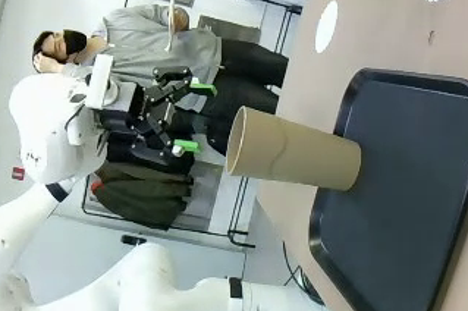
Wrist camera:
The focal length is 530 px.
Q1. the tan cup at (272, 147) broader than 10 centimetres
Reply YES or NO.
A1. NO

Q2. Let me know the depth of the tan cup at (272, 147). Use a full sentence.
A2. Along the camera's viewing axis, the tan cup at (272, 147) is 61.5 centimetres out.

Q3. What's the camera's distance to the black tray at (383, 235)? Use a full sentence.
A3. The depth of the black tray at (383, 235) is 57.2 centimetres.

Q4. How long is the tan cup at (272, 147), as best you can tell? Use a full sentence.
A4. The longest measurement of the tan cup at (272, 147) is around 16.9 centimetres.

